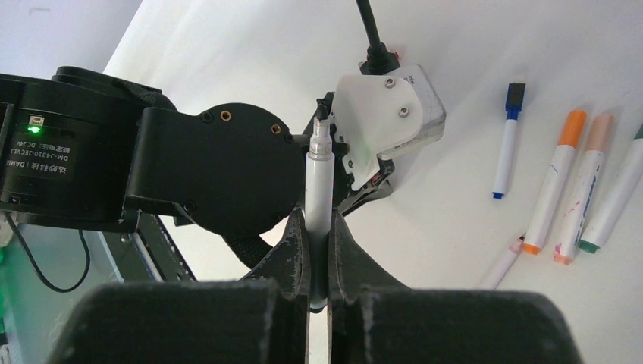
What's the z-distance of the spot at pixel (332, 40) from the camera (centimeters)?
Answer:
41 cm
I'm trying to tell which is farther from the camera, the spot at pixel (605, 280) or the spot at pixel (381, 233).
Answer:
the spot at pixel (381, 233)
Is the spot at pixel (171, 145) more in the foreground than the spot at pixel (605, 255)? Write 1 for yes and 0 for no.
Answer:
1
What is the distance between the camera and the spot at pixel (550, 282) (centimeters)?
Answer:
26 cm
What is the depth value of the spot at pixel (595, 318) (centimeters)?
Answer:
24 cm
Tell me the distance between the spot at pixel (605, 280) and the spot at pixel (550, 282). I need it in centimeters.
Answer:
3 cm
